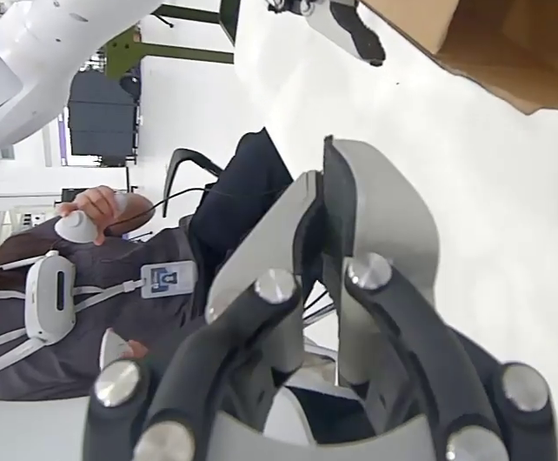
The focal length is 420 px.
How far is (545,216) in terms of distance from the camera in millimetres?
186

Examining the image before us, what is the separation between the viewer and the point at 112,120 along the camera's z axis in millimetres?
5134

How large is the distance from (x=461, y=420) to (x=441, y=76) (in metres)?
0.228

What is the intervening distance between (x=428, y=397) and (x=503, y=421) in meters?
0.012

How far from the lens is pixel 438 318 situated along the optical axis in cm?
7.5

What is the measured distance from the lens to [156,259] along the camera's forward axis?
90.8 centimetres

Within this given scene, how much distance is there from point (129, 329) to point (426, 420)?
85.3 cm

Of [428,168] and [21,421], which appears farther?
[21,421]

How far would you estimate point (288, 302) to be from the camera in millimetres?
85

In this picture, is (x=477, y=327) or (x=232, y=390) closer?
(x=232, y=390)

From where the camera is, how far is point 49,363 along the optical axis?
79.6 cm

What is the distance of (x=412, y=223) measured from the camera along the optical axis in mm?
91

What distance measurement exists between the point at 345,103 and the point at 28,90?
0.322m

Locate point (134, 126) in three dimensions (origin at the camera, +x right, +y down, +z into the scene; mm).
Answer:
(-1808, -1308, 5224)

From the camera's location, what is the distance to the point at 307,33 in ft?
1.334

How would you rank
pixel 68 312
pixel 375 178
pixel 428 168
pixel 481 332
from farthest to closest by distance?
pixel 68 312, pixel 428 168, pixel 481 332, pixel 375 178

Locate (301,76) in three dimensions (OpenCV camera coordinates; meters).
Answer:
(0.020, -0.170, 0.435)

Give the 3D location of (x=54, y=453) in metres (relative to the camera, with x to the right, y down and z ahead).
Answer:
(-0.171, 0.168, 0.355)

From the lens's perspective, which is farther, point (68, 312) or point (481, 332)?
point (68, 312)

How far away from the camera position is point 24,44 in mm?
393

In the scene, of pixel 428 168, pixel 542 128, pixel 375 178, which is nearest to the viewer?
pixel 375 178

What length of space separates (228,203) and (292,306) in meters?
0.800

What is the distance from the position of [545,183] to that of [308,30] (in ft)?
1.012
